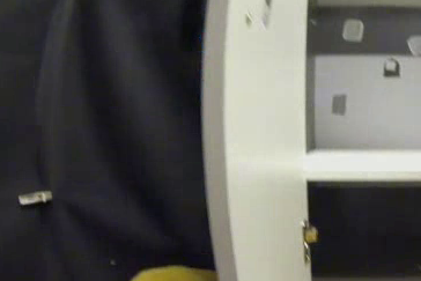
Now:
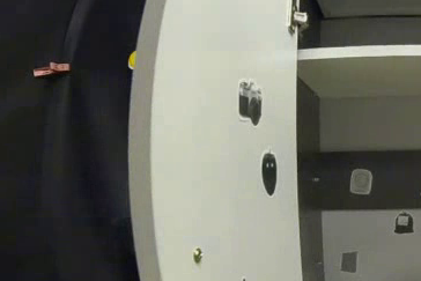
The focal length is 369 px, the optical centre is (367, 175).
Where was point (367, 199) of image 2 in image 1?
[358, 46]
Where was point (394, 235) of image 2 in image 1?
[383, 79]
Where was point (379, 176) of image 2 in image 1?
[370, 26]
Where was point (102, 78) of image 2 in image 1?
out of view
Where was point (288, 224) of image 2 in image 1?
[298, 4]
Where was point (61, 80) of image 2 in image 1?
out of view
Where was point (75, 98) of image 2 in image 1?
out of view
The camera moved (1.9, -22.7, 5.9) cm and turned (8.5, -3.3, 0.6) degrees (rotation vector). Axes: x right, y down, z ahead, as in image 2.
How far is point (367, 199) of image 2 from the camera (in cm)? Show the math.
In image 1: (358, 46)
Lens distortion: too large to triangulate
Depth by eye ≈ 67.3 cm
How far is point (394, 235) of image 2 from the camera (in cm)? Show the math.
In image 1: (383, 79)
Lens distortion: too large to triangulate
Depth by eye ≈ 67.2 cm
